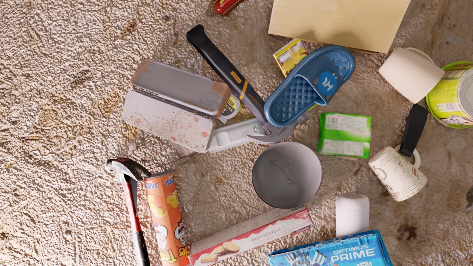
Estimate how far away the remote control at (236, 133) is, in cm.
75.4
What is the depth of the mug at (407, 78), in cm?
71.7
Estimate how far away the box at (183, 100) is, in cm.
70.6
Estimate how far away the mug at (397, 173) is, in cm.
73.5
